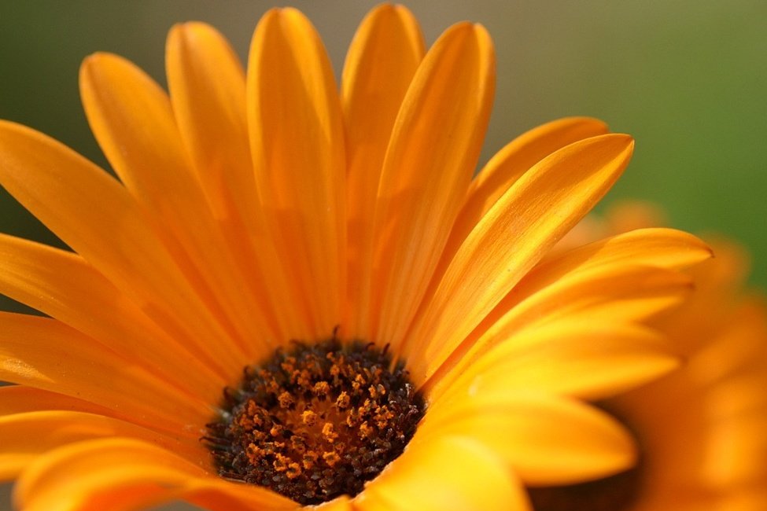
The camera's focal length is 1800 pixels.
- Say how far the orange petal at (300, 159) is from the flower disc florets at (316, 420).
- 0.023 m.
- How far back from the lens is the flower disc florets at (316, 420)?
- 0.150 m.
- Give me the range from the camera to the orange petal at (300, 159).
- 0.141 m.
